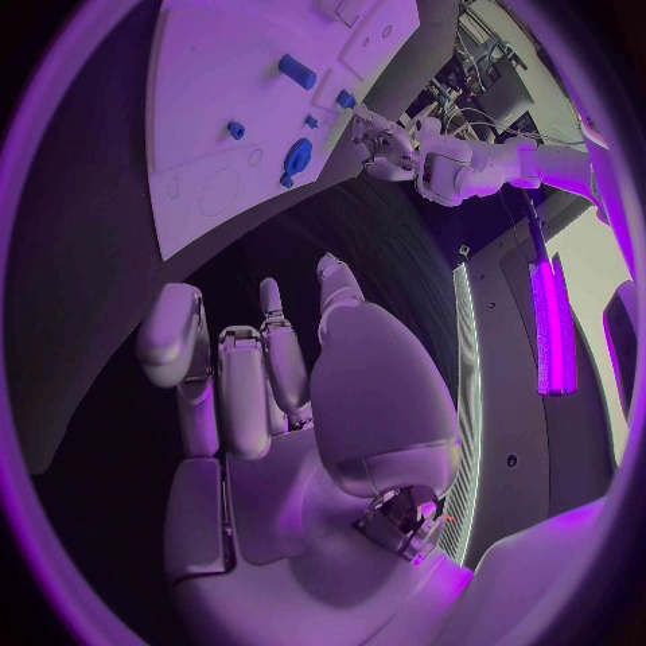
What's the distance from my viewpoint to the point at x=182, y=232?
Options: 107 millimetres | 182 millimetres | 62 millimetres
182 millimetres
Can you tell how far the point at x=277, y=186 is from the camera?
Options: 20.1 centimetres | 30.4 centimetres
30.4 centimetres
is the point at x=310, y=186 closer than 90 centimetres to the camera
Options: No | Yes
Yes
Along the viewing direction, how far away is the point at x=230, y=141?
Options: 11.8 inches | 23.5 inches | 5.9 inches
5.9 inches
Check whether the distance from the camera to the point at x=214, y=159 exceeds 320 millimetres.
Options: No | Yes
No
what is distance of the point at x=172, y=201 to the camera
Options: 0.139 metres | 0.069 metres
0.139 metres
